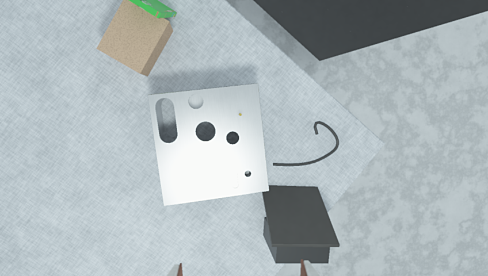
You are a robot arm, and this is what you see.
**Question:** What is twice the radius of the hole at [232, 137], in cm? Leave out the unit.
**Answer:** 2.0

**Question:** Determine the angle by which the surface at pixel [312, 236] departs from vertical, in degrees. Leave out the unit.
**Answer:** 28

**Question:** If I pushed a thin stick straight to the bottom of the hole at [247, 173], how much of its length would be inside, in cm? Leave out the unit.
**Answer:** 2.0

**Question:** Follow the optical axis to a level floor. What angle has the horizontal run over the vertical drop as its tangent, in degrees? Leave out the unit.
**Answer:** 10

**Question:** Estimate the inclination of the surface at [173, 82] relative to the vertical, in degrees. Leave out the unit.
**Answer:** 90

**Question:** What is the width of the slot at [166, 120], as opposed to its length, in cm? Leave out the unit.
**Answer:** 2.6

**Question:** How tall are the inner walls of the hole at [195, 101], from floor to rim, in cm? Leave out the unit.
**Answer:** 1.4

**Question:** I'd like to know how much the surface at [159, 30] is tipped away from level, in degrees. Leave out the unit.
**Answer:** 1

